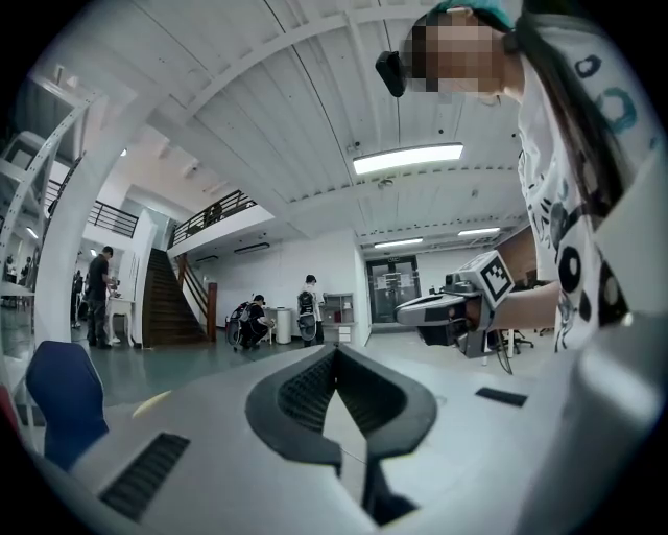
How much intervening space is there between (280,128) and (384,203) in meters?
2.221

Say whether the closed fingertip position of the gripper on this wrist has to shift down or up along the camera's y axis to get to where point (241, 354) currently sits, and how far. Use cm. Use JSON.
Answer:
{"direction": "down", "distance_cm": 144.0}

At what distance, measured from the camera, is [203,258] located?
4.435 metres

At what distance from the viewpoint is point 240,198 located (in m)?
3.668

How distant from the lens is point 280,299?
3.810 meters

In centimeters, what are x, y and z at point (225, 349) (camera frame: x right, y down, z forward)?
(-199.9, 155.4, 239.2)

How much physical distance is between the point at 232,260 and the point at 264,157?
4053mm

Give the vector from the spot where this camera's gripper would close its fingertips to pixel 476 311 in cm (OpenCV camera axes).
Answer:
(20.1, 1.3, 6.8)

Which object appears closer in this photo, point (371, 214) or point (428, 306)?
point (428, 306)

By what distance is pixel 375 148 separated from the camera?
1.695 m

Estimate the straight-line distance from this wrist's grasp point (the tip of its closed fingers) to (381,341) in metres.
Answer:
4.426

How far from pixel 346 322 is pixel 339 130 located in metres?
3.240

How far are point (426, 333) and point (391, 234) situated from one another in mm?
4299

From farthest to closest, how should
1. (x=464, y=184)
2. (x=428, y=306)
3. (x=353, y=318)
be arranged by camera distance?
(x=353, y=318), (x=464, y=184), (x=428, y=306)

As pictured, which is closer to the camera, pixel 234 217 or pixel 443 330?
pixel 443 330

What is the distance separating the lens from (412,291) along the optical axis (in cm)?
488.9

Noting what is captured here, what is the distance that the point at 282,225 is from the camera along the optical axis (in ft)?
11.568

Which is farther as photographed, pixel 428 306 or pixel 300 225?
pixel 300 225

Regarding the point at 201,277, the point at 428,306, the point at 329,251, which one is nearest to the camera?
the point at 428,306

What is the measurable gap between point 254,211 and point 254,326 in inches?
92.37

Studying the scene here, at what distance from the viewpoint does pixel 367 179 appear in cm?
225.5

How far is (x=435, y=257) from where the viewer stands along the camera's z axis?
4.788 metres

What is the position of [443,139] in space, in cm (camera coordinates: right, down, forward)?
(138.6, -160.4, 142.0)

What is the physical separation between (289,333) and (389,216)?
3.447 metres

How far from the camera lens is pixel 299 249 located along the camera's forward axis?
13.060ft

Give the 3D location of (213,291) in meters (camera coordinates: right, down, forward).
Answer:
(-2.706, 0.562, 3.028)

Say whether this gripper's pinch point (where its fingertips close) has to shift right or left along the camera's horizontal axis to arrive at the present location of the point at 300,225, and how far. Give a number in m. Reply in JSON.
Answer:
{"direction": "left", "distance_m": 0.725}
